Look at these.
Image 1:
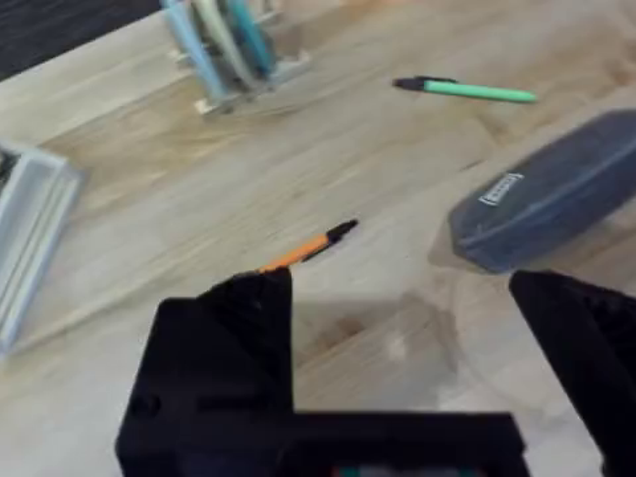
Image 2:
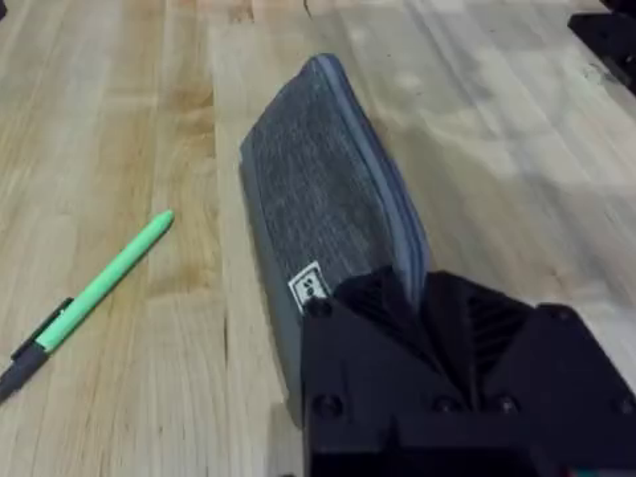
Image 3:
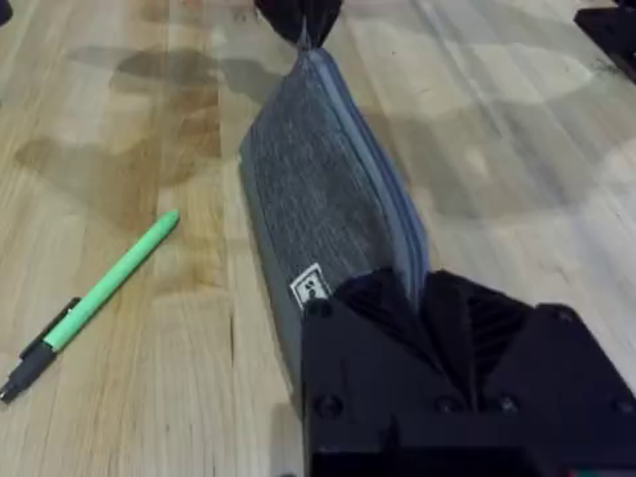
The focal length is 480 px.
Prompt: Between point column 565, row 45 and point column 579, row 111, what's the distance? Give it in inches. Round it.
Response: Roughly 4 inches in a straight line.

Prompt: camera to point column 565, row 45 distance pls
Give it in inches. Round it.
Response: Depth: 20 inches.

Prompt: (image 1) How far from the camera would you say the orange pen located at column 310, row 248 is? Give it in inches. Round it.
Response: It's about 18 inches away.

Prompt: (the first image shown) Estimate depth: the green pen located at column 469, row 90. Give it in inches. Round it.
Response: About 20 inches.

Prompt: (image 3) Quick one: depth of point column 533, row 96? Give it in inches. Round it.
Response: 17 inches from the camera.

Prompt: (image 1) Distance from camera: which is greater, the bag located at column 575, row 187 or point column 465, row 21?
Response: My answer is point column 465, row 21.

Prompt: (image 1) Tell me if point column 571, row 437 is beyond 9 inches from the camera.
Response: Yep

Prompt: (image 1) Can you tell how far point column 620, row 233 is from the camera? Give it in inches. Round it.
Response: Looks like 19 inches.

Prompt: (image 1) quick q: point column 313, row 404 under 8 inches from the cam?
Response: Nope

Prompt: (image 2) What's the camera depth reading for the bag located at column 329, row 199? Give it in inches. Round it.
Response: Depth: 9 inches.

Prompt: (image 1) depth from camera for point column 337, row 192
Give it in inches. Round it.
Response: Looks like 19 inches.

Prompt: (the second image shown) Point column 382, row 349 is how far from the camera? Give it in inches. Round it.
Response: I'd say 5 inches.

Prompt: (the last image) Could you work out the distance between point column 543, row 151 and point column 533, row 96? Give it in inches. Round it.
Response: It comes to 3 inches.

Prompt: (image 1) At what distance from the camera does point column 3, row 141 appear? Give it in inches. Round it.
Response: Roughly 17 inches from the viewpoint.

